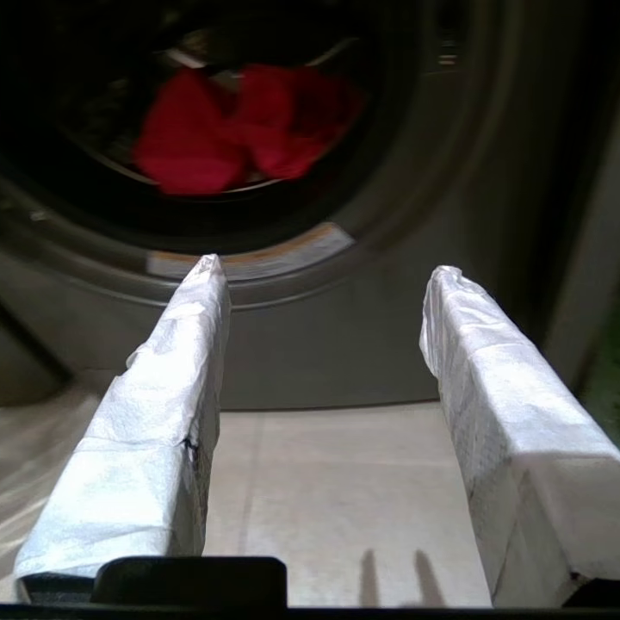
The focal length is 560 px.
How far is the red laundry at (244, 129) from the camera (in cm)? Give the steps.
Physical size ≈ 11.7 cm
Edge pixels: (242, 68), (247, 176)
Size in pixels = √((247 − 242)² + (176 − 68)²) = 108 px
Depth = focal length × physical size / size in pixels = 560 × 11.7 / 108 = 60.7 cm
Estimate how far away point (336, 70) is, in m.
0.609
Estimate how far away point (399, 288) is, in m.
0.639
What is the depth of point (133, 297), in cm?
67.2
